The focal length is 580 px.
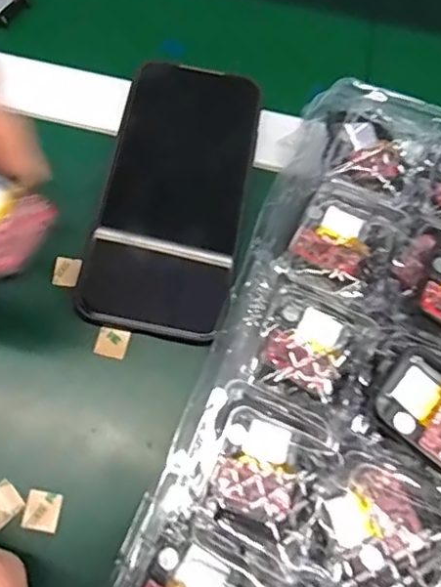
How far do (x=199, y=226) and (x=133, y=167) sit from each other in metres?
0.050

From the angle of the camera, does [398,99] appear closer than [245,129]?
Yes

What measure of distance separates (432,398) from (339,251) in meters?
0.073

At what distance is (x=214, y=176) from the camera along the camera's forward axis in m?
0.322

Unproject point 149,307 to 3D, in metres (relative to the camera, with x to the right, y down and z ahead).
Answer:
(-0.036, 0.005, 0.292)

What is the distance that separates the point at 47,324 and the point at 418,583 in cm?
19.5

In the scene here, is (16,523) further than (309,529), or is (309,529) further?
(16,523)

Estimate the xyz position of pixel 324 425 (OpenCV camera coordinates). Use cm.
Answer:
(4.1, 5.2, 25.3)

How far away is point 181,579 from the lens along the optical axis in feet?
0.768

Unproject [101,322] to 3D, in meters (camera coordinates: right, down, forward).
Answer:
(-0.061, 0.014, 0.298)

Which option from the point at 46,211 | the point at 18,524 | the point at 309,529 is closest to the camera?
the point at 46,211

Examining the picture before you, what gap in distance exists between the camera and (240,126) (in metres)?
0.329

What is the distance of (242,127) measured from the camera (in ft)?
1.079

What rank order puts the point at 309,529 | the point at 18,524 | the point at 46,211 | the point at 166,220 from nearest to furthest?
the point at 46,211 < the point at 309,529 < the point at 18,524 < the point at 166,220

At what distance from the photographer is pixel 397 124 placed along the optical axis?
0.295 meters

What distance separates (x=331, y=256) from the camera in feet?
0.905

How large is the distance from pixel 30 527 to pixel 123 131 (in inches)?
8.03

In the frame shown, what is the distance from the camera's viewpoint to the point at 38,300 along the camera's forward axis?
11.94 inches

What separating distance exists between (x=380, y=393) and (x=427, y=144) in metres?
0.130

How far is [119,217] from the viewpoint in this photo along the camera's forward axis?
0.997ft

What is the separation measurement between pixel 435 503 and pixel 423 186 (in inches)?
5.56

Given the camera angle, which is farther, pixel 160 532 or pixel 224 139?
pixel 224 139

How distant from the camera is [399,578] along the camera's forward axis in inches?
9.33
